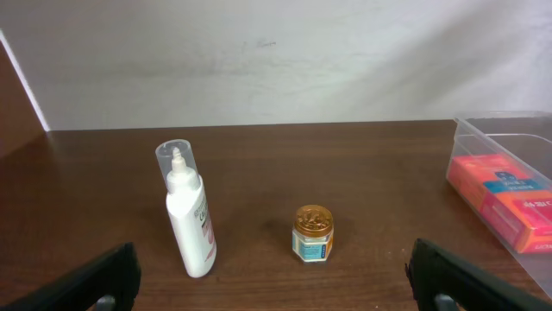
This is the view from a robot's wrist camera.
### From the jaws, how far left or right is the container at (x=498, y=172)?
0.252 m right.

### Which way is the bottle at (x=186, y=201), left or right of the gripper jaws?
The bottle at (x=186, y=201)? left.

### Can you confirm the orange box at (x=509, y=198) lies to the right of the end effector?
yes

### how far is the orange box in front of gripper along the direction its pointing
0.179 m from the fingertips.

### Gripper needs to go left or right to reach the jar?
The answer is right.

### What advance is still needed to bring the fingertips level with the jar?
Estimated 0.149 m.

